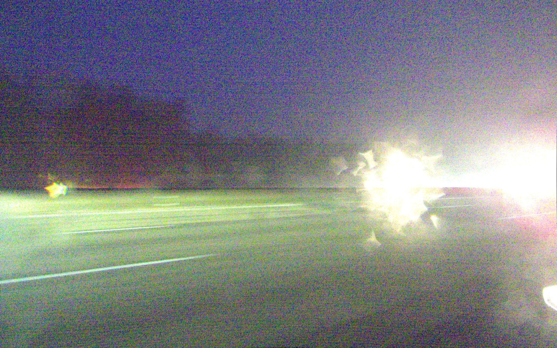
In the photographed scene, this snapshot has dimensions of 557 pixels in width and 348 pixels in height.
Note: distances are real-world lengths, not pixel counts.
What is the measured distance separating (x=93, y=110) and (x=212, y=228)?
40674 millimetres

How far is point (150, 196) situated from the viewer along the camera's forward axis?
12931 mm

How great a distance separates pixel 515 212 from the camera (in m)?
12.1

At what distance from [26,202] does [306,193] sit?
42.2ft

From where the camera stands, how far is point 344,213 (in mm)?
11479

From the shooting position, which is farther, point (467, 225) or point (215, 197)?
point (215, 197)

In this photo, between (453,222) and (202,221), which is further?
(453,222)

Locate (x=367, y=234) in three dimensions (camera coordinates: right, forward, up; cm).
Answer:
(226, 742, -146)

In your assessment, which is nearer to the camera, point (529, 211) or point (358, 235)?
point (358, 235)

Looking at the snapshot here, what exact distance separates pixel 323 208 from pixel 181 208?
623 centimetres

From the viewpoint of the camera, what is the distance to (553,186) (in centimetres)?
3153

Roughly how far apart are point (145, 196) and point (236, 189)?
14.1 feet

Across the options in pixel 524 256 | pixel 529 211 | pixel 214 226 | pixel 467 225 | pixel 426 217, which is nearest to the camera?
pixel 524 256

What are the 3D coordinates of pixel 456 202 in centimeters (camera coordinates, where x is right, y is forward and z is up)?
(1019, 1657, -147)

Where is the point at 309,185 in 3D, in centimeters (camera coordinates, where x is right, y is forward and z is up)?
(209, 2102, -67)

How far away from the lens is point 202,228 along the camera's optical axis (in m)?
7.90

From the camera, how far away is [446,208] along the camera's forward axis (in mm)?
13591

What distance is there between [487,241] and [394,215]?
13.2 feet

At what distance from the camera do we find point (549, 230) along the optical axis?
828 centimetres

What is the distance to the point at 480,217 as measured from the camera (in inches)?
425

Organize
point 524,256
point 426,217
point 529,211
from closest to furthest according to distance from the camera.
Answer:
point 524,256
point 426,217
point 529,211

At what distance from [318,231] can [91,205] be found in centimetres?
961

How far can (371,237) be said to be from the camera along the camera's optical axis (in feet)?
23.5
